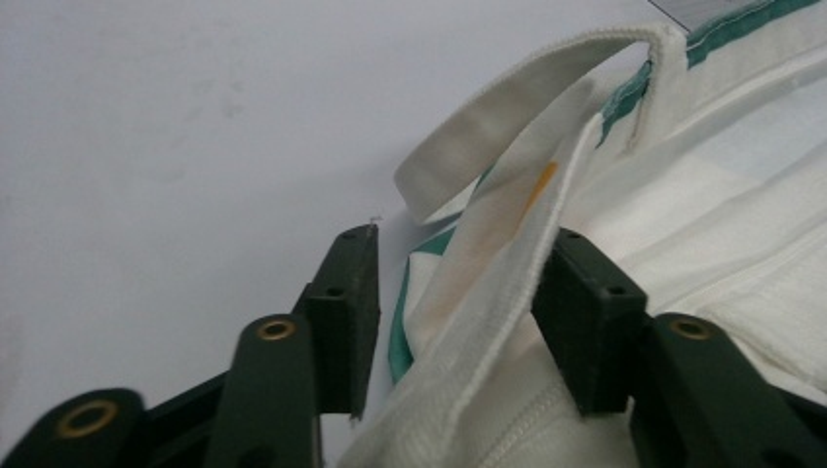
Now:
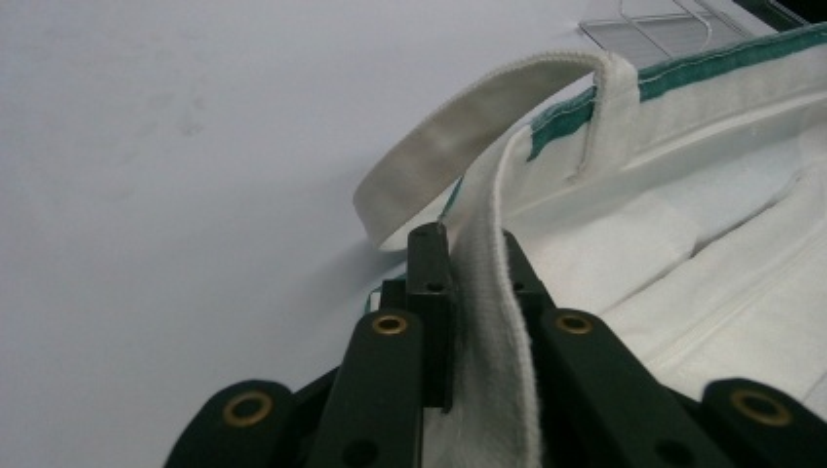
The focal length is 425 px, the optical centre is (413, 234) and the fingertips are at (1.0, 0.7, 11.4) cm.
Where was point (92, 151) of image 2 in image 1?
[145, 137]
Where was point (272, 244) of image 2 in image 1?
[317, 219]
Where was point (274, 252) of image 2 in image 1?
[319, 226]
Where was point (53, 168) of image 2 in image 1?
[113, 154]
